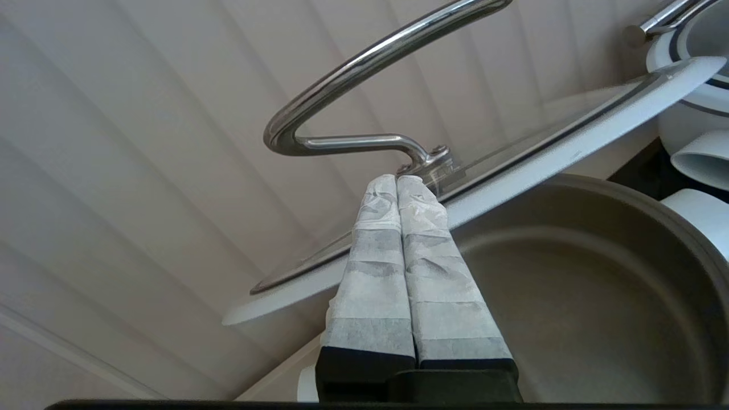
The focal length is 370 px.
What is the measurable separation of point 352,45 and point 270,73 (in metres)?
0.095

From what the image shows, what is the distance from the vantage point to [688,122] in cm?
37.4

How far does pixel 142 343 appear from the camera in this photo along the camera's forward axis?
44.8 centimetres

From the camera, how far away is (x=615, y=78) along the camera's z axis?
1.842ft

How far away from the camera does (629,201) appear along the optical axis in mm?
312

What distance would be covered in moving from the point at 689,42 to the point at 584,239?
0.258 m

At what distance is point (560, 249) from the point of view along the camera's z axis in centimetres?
39.3

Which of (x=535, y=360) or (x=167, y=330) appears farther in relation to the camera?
(x=167, y=330)

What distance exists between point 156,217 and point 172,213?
0.016 meters

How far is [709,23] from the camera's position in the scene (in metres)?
0.431

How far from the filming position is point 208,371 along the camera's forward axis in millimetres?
499

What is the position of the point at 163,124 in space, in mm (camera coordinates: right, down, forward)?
(-201, -84, 367)

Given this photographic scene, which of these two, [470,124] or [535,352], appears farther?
[470,124]

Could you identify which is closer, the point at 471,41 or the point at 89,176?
the point at 89,176

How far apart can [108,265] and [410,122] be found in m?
0.381

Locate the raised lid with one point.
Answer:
[569, 142]

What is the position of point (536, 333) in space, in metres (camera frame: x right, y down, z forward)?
(0.178, 0.130, 0.389)

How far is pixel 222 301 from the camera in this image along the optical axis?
46.7cm
